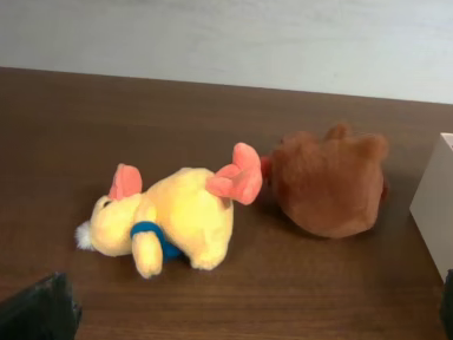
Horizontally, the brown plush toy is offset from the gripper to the right.
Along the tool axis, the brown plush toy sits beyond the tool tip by 0.218 m.
